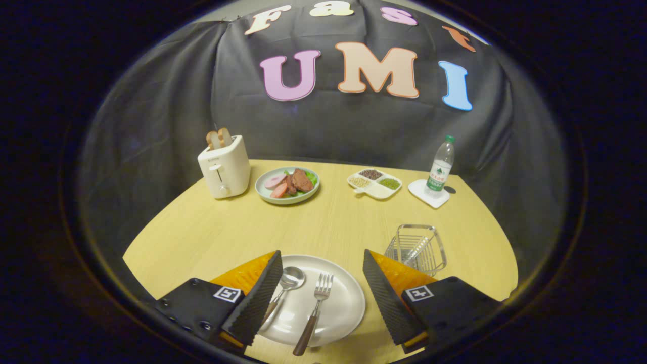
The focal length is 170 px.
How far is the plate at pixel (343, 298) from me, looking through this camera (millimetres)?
approximately 219 mm

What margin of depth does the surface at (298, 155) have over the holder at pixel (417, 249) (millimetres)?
approximately 488 mm

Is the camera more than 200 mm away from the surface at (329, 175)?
yes

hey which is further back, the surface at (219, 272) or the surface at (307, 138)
the surface at (307, 138)

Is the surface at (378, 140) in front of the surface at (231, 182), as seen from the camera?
no

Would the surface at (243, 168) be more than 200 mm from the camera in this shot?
yes

